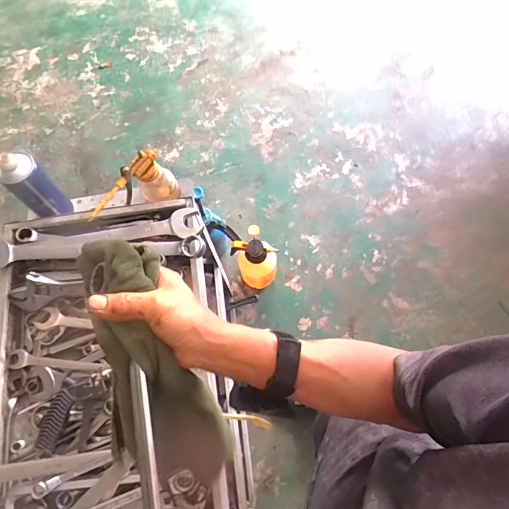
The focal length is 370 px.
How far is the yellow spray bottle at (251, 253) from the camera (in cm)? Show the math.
Edges: (233, 241), (270, 284)
True size ≈ 19.1 cm
Size in pixels = √((270 - 233)² + (284 - 241)²) = 57 px
Distance from the camera = focal length × true size / size in pixels = 370 × 19.1 / 57 = 124.0 cm
